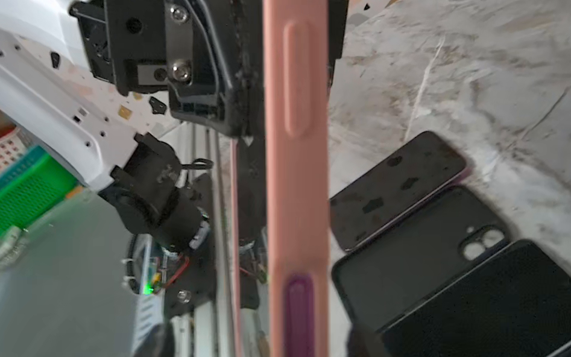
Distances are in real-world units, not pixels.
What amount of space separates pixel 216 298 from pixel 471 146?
1.012 feet

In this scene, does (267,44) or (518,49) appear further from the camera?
(518,49)

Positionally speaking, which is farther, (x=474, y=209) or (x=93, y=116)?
(x=93, y=116)

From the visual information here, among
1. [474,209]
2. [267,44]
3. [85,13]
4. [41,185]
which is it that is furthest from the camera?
[41,185]

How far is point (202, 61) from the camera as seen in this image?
0.483 ft

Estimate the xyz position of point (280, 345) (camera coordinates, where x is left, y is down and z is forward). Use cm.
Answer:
(0.1, 2.4, 7.0)

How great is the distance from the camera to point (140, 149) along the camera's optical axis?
1.488ft

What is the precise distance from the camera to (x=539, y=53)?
44.7 centimetres

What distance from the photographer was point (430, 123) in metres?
0.465

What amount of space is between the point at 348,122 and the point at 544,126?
0.213 meters

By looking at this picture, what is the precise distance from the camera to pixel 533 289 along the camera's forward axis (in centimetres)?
31.9

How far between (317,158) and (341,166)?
17.01 inches

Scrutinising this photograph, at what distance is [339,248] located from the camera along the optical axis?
1.404 ft

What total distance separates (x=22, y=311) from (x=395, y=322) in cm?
58.9

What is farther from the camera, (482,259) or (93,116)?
(93,116)

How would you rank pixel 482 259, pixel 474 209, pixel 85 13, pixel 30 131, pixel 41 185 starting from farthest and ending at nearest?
pixel 41 185, pixel 30 131, pixel 474 209, pixel 482 259, pixel 85 13

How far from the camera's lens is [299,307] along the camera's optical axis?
7.0 cm

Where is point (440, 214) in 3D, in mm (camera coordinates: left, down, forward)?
(-140, 27, 391)

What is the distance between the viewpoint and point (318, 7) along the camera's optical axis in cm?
6.1

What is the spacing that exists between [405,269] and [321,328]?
32.4 centimetres

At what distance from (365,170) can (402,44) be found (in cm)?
21.7

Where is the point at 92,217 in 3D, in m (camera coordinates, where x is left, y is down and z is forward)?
(0.345, 0.062, 0.722)

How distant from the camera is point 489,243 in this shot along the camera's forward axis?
357mm
